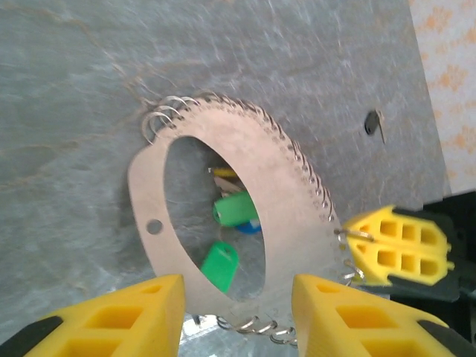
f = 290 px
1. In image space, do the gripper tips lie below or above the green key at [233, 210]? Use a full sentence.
In the image, the gripper tips are below the green key at [233, 210].
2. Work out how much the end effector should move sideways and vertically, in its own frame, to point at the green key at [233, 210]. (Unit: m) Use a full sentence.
To center the green key at [233, 210] on the tool axis, the gripper moves 0.003 meters to the left and 0.041 meters down.
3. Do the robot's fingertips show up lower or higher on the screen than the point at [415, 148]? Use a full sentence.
In the image, the robot's fingertips appear lower than the point at [415, 148].
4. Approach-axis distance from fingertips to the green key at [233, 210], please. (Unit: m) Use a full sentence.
The forward distance from the fingertips along the approach axis to the green key at [233, 210] is 0.113 meters.
